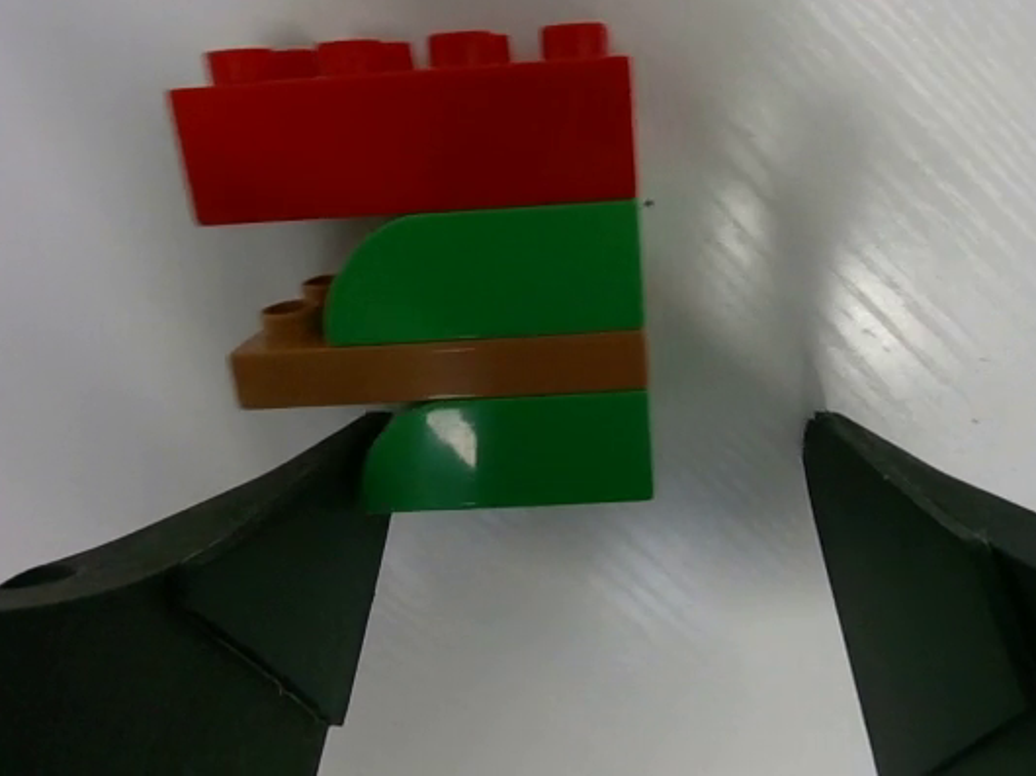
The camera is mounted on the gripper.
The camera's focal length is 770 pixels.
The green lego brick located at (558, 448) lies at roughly 4.7 in from the camera.
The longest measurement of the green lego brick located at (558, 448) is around 1.8 in.
